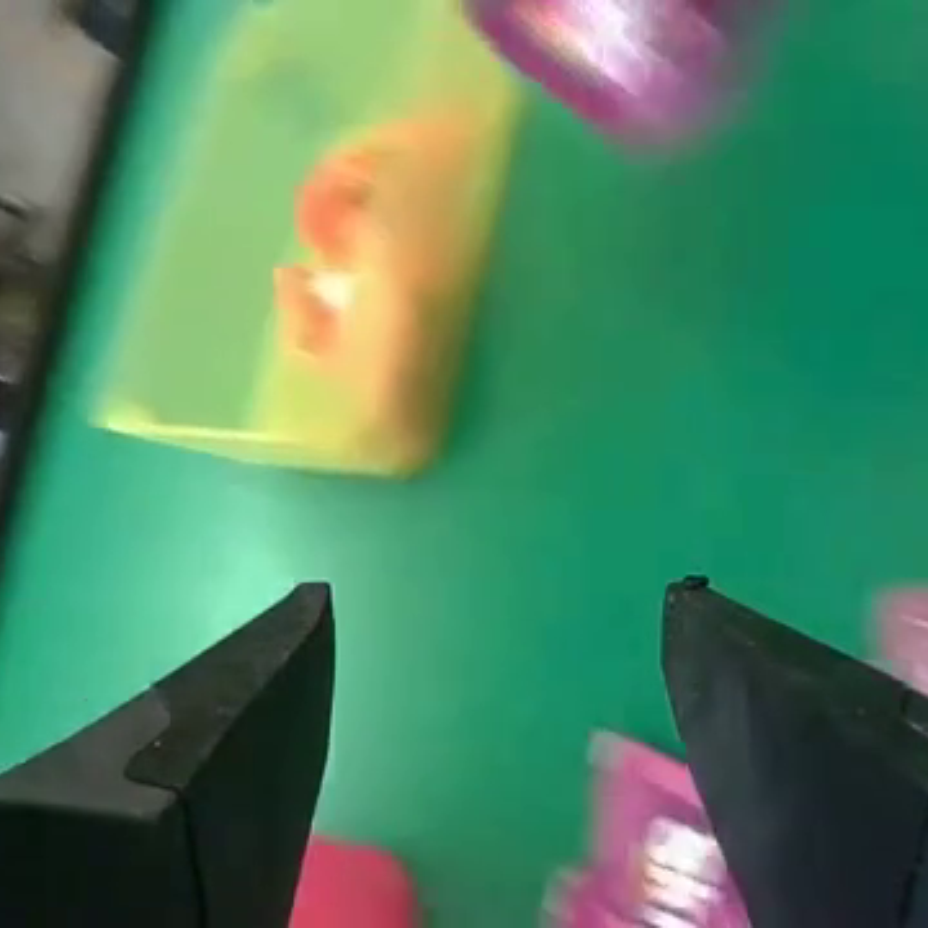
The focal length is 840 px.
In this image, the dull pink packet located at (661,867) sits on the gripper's right.
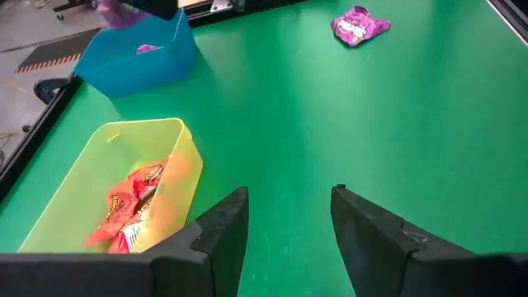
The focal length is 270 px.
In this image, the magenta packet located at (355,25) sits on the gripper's right.
